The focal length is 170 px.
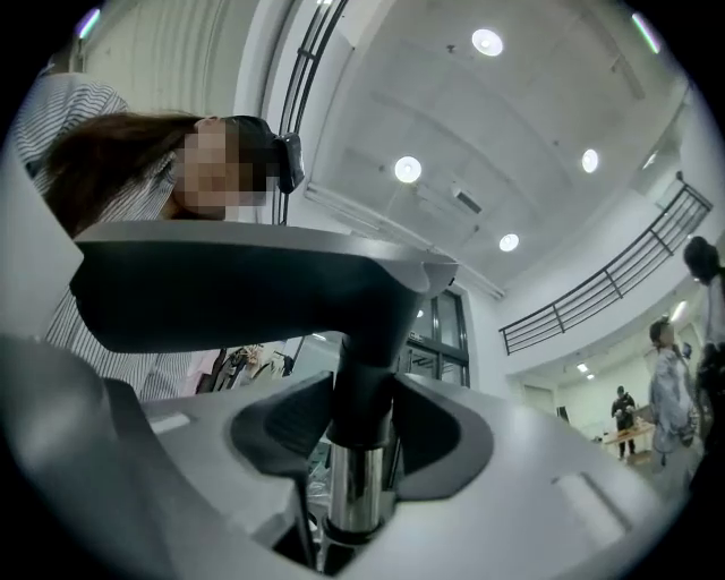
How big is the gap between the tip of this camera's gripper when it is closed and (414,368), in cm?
332.7

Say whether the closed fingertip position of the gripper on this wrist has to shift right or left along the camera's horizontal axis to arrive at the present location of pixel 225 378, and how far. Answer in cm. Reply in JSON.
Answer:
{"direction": "left", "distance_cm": 142.1}

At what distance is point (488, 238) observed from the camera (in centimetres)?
416.6

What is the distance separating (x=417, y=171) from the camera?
11.126 ft

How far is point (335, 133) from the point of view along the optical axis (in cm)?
324.3

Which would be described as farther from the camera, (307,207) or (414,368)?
(307,207)

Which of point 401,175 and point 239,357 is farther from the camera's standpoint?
point 401,175

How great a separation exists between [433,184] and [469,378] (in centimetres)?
468.6

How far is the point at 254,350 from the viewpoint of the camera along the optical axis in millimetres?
1634

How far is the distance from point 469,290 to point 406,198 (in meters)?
3.173

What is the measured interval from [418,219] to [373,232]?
142.4cm

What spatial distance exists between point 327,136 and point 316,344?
15.420 ft

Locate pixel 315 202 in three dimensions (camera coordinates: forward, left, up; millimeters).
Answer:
(3927, 1211, 2176)

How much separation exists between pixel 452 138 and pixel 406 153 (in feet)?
3.671

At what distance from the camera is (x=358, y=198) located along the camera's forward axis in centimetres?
436.8

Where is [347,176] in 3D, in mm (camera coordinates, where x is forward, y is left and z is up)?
(3966, 436, 2939)

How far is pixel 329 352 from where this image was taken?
2.618 m

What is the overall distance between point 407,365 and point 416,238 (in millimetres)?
2861

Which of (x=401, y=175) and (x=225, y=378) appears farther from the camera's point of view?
(x=401, y=175)

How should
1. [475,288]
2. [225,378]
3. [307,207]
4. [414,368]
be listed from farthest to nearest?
[475,288] > [307,207] > [414,368] > [225,378]

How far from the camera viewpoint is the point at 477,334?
371.9 centimetres

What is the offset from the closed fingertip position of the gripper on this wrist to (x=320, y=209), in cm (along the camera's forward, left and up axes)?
(381.8, 107.6, 203.1)

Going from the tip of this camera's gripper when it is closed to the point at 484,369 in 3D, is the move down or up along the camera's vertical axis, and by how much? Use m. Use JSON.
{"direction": "down", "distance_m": 1.779}

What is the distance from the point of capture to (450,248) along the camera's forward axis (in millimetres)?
4743

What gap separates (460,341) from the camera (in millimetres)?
3949

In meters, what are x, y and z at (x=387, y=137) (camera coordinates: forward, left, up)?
(3.136, -0.547, 3.463)

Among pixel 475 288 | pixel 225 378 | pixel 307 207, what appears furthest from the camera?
pixel 475 288
